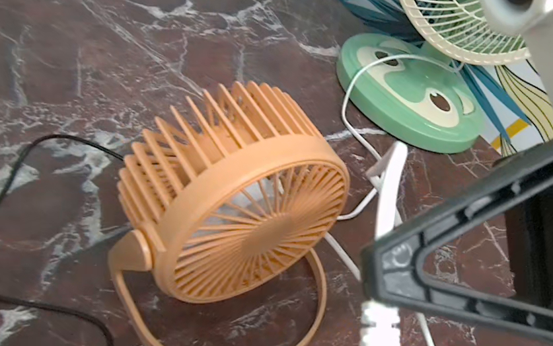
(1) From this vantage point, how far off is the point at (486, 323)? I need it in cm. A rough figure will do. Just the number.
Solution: 11
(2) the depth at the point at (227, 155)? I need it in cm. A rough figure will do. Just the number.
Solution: 25
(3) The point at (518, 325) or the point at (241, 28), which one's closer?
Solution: point at (518, 325)
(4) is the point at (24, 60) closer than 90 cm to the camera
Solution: Yes
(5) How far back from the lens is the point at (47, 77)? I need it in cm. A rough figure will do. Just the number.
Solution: 46
